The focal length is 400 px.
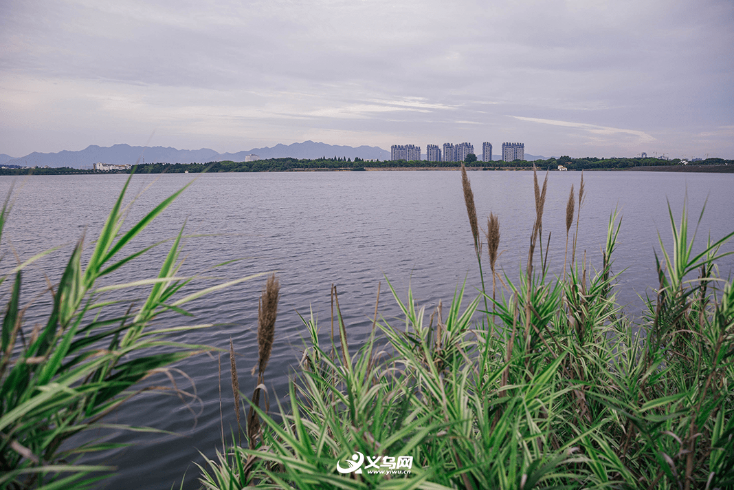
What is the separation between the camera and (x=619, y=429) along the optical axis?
160 inches

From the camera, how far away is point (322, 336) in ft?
36.3

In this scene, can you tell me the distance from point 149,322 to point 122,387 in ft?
1.07

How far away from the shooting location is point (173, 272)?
2.26 m

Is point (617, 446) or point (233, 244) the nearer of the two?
point (617, 446)

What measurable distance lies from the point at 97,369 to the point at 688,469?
331 cm

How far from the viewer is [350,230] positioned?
30.0m

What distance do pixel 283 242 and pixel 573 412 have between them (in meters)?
22.2

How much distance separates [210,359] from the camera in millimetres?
10365

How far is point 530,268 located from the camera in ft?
9.40

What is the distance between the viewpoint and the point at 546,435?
2.69 m

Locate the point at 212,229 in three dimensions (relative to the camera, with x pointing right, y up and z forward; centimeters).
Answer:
(-1145, 114, 3006)

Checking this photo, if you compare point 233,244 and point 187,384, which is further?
point 233,244

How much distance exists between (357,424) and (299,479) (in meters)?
0.44

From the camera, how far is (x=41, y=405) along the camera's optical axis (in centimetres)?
162

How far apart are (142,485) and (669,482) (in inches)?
273

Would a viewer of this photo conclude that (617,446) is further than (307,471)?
Yes

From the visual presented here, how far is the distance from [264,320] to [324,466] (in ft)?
3.10

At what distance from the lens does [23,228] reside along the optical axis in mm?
30201

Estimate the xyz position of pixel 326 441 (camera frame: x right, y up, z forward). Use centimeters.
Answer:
(-25, -122, 251)

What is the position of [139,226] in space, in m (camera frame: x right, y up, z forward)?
(-1.09, 0.09, 1.95)

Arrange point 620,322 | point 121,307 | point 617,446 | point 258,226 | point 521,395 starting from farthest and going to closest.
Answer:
1. point 258,226
2. point 121,307
3. point 620,322
4. point 617,446
5. point 521,395

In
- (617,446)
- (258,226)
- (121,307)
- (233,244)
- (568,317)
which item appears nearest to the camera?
(617,446)
